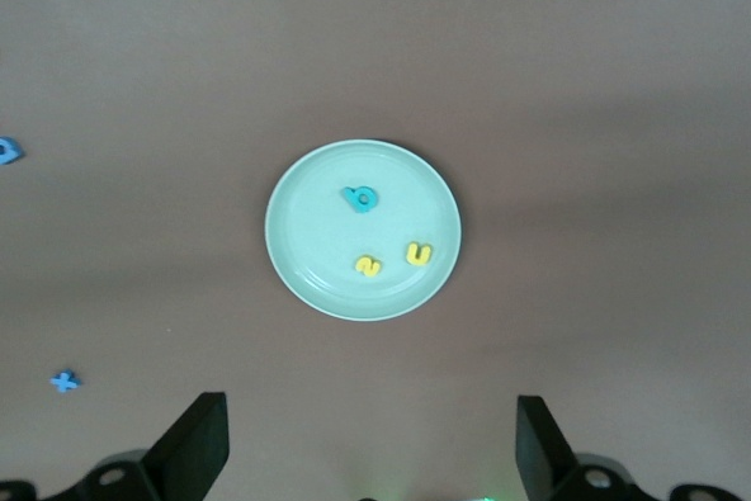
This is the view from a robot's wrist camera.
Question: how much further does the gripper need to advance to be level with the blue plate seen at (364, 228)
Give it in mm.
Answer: around 361 mm

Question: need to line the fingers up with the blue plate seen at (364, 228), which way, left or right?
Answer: left

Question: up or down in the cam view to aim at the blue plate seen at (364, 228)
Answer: up

